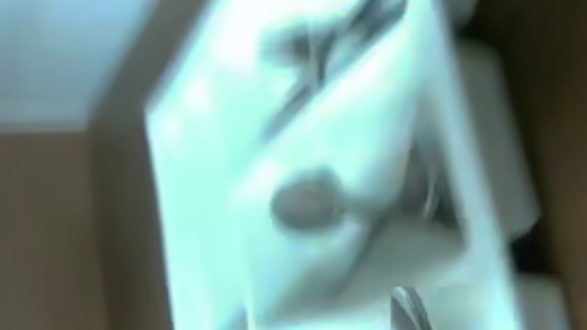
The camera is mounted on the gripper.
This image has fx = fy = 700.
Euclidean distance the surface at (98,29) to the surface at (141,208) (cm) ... 22.9
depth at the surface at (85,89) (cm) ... 114.9
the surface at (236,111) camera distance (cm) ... 50.6
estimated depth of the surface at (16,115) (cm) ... 119.2
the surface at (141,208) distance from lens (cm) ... 91.5
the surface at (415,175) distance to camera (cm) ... 36.5
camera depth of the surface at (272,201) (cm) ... 47.3
